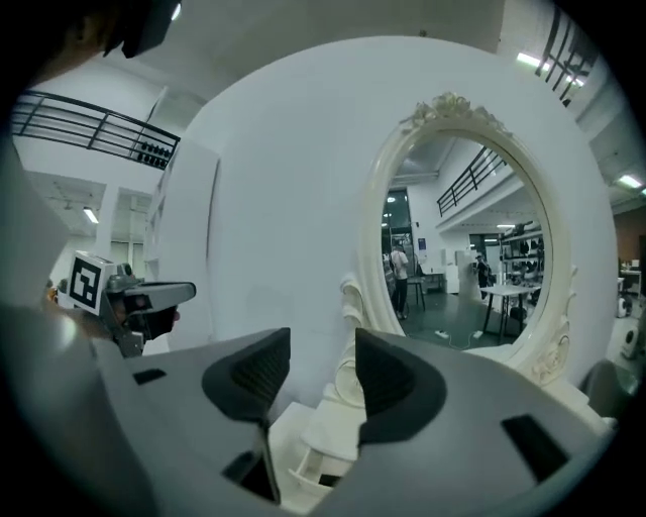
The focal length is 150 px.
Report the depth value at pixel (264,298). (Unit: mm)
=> 506
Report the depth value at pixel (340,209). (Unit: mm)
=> 399
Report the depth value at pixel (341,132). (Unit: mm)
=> 404
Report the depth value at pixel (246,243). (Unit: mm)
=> 557
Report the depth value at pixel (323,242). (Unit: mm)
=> 418
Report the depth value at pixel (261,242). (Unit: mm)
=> 519
